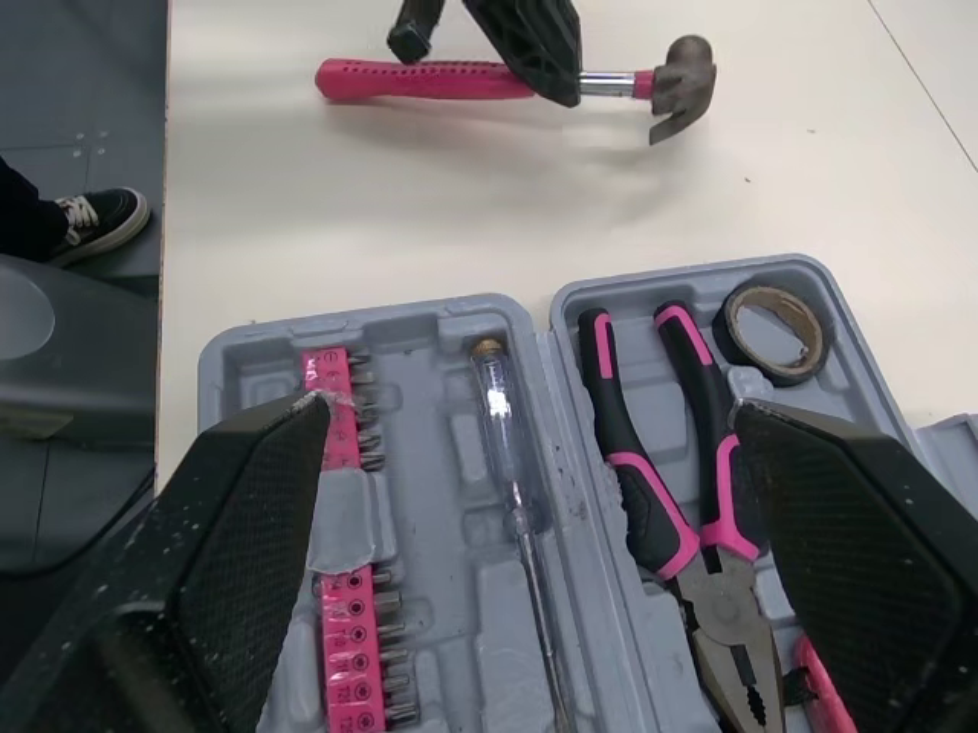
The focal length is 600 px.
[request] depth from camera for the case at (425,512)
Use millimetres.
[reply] 202
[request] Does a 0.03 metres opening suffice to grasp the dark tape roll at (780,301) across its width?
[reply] no
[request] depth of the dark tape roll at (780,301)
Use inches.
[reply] 9.5
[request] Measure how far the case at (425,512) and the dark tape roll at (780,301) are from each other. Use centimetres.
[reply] 16.6
